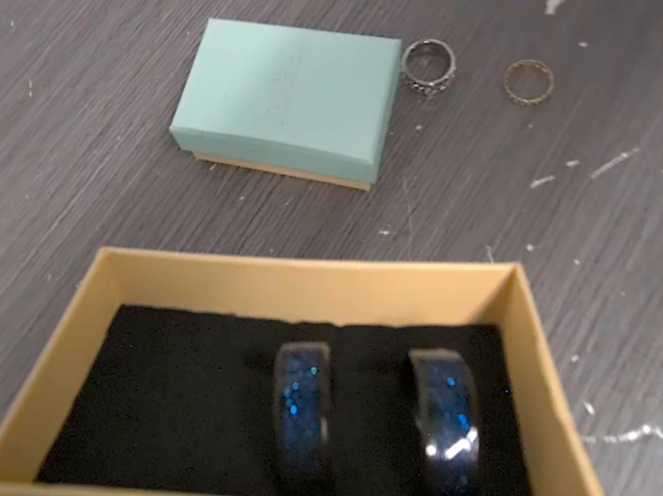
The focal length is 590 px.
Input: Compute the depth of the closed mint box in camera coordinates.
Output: It's about 226mm away.
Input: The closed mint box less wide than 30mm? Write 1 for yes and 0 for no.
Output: 0
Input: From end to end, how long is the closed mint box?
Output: I'd guess 81mm.
